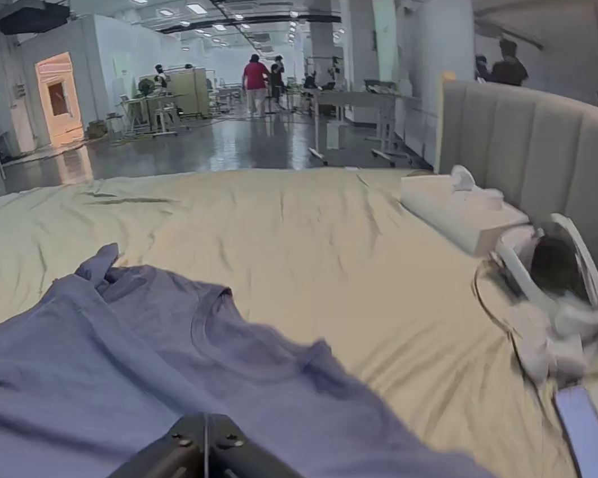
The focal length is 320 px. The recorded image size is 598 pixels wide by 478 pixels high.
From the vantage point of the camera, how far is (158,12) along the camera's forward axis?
5.835 metres

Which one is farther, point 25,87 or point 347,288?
point 25,87

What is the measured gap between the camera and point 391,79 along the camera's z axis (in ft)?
12.038

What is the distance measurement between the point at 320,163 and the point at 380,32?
2345mm

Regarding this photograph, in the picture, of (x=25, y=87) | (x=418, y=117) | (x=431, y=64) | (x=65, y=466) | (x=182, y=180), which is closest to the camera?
(x=65, y=466)

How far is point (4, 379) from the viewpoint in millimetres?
250

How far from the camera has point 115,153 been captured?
171.88 inches

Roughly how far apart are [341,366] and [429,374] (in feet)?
0.390

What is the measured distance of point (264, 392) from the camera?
32.1 centimetres

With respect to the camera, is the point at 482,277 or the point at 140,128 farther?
the point at 140,128

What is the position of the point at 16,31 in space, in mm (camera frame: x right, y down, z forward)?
(-5362, -4851, 4057)

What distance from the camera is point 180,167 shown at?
3.337 m

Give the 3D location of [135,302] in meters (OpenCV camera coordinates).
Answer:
(-0.246, 0.095, 0.437)

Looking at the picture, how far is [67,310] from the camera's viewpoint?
1.282ft

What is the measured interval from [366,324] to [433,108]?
3413mm

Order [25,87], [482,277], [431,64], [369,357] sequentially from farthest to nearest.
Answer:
[25,87]
[431,64]
[482,277]
[369,357]

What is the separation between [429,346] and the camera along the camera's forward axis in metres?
0.412

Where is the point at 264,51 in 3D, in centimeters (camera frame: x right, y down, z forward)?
(-51.0, -424.8, 659.0)

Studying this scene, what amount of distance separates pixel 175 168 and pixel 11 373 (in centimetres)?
333.0

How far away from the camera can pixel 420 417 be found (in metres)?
0.311

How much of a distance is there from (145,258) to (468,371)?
570 millimetres

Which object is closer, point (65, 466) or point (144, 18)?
point (65, 466)

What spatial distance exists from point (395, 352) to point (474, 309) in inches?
7.72
